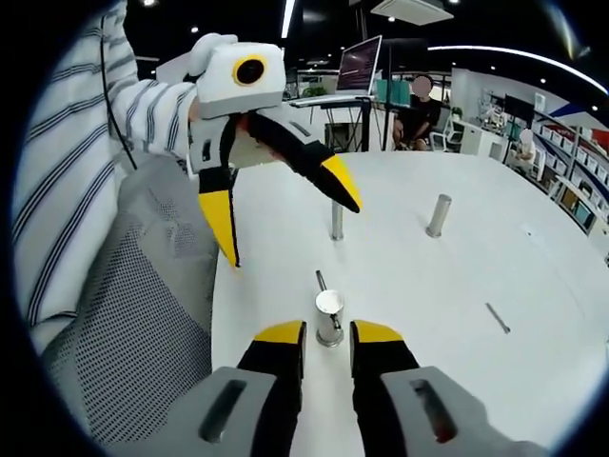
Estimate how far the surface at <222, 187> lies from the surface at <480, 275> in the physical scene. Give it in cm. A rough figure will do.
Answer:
Around 31 cm
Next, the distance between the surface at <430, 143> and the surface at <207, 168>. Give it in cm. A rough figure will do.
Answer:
Around 240 cm
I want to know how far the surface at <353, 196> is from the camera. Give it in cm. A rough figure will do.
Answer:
Around 15 cm
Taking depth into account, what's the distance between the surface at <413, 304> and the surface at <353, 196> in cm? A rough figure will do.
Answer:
Around 13 cm
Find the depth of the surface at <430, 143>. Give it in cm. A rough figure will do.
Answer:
Around 186 cm
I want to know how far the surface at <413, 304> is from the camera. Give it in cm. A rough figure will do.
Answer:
Around 19 cm
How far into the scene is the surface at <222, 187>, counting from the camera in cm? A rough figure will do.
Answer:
Around 12 cm
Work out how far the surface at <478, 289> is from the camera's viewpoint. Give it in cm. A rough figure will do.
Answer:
Around 19 cm
